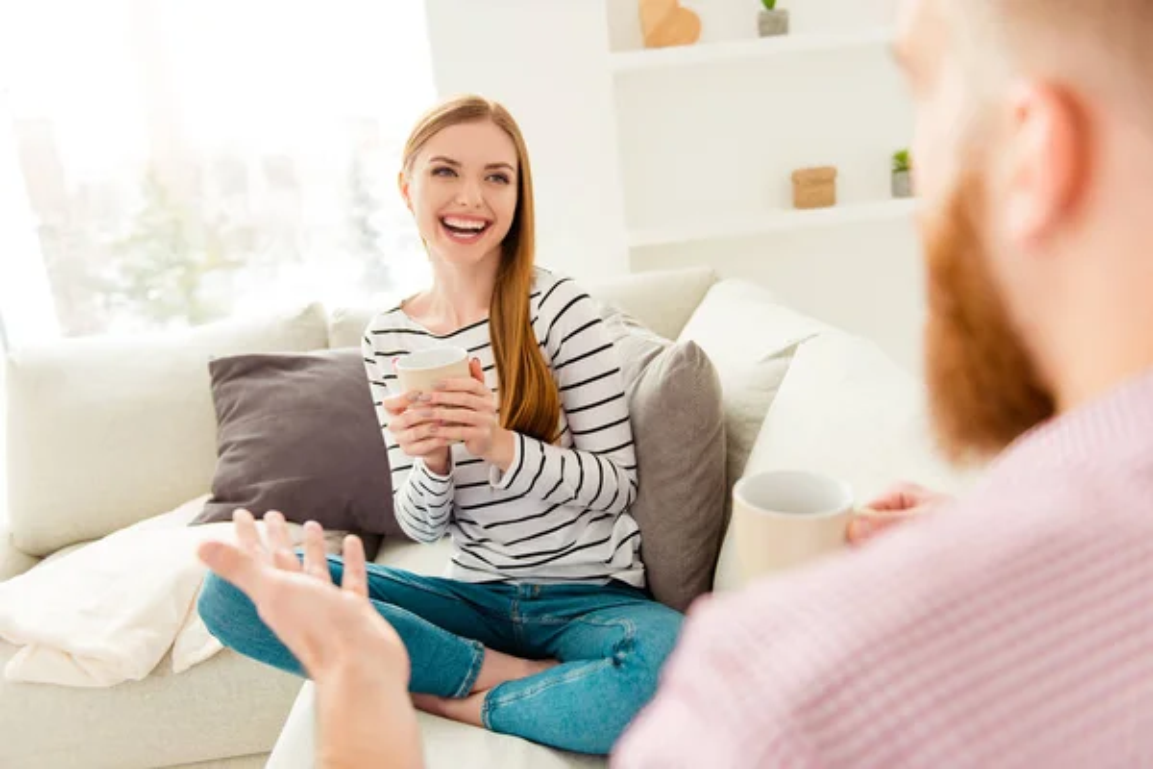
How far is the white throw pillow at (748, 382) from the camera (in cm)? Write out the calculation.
Opposite edges: (823, 322), (729, 484)
Real size ≈ 34.4 cm
Size in pixels = √((823 − 729)² + (484 − 322)²) = 187 px
Focal length ≈ 970 px
Distance = focal length × real size ÷ size in pixels = 970 × 34.4 ÷ 187 = 178.4 cm
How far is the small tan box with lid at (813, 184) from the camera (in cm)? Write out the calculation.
Opposite edges: (791, 187), (836, 187)
Real size ≈ 13.1 cm
Size in pixels = 836 − 791 = 45 px
Distance = focal length × real size ÷ size in pixels = 970 × 13.1 ÷ 45 = 282.4 cm
